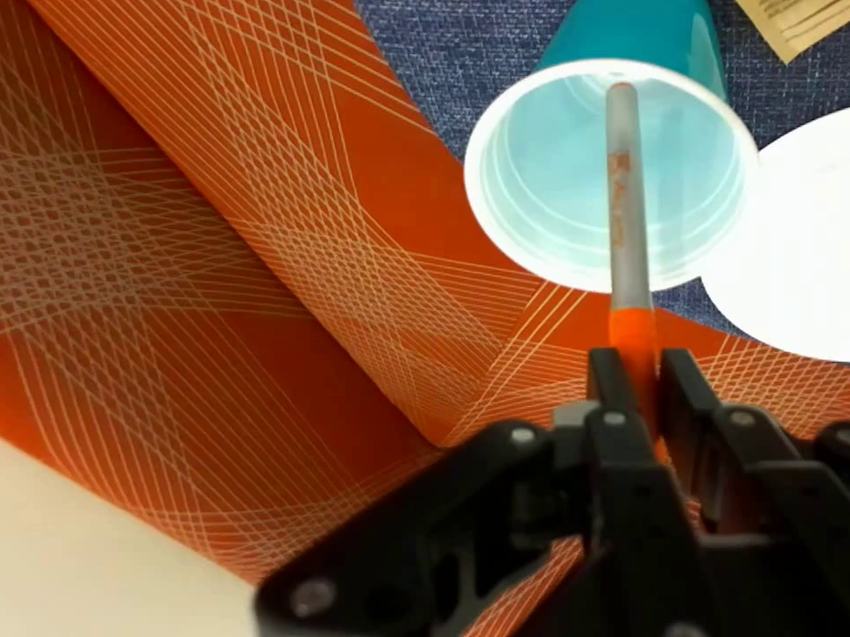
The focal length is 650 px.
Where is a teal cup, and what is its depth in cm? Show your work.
Pixel: (639, 42)
Opposite edges: (467, 146), (755, 146)
Apparent span = 755 - 467 = 288 px
Real span ~ 9.0 cm
Depth = focal length * real span / apparent span = 650 * 9.0 / 288 = 20.3 cm
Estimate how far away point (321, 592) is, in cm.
8.3
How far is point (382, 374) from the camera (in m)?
1.04
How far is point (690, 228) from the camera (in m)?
0.24
